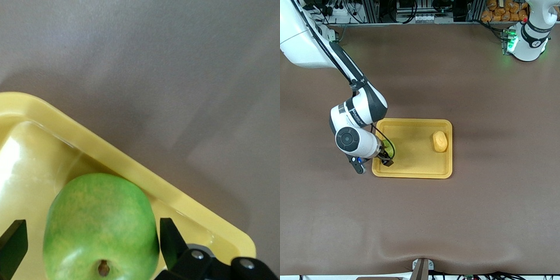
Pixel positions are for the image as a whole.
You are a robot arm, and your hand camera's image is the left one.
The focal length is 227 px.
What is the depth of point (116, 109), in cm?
17.2
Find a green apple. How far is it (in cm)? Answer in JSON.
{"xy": [96, 228], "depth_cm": 12.6}
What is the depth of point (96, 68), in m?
0.160
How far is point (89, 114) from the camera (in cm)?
17.1
